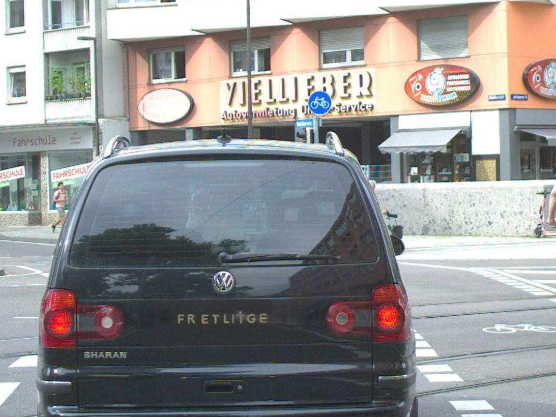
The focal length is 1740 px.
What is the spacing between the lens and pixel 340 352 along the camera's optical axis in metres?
7.27

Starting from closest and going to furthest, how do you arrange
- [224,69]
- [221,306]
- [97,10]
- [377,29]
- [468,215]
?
[221,306] < [468,215] < [377,29] < [224,69] < [97,10]

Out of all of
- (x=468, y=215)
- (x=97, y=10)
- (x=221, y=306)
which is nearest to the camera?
(x=221, y=306)

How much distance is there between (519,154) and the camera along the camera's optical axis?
5485cm

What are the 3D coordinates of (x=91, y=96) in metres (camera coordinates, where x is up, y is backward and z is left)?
(4.30, -67.56, 7.23)

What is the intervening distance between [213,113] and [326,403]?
57.6 m

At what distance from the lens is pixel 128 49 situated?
67112mm

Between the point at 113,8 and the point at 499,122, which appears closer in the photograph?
the point at 499,122

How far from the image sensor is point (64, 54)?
2710 inches

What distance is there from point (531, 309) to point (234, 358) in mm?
13353

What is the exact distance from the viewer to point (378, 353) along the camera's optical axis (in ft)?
23.9

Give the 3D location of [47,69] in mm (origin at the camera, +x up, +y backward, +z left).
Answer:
(5498, -69477, 9172)

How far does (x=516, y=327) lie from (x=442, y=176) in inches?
1563

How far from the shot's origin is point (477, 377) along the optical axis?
531 inches

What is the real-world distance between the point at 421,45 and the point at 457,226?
37.5 ft

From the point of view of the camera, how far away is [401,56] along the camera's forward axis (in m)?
58.0

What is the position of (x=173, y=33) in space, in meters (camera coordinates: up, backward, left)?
(6.44, -64.51, 3.87)

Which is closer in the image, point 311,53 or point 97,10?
point 311,53

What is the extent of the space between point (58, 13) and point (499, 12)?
68.7 feet

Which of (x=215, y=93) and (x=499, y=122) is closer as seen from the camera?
(x=499, y=122)

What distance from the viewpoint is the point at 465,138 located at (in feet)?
181

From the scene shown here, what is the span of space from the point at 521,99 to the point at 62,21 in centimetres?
2193

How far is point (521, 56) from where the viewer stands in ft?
179
